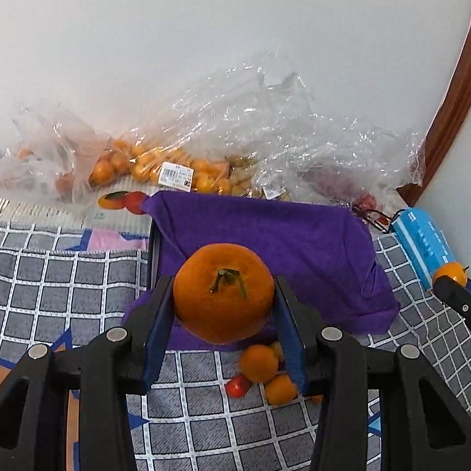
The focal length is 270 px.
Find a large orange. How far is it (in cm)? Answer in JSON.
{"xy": [224, 286], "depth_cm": 9.4}
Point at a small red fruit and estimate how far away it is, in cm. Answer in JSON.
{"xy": [239, 386], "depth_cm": 22.7}
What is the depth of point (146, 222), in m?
0.377
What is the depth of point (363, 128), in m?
0.325
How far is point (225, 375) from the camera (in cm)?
24.9
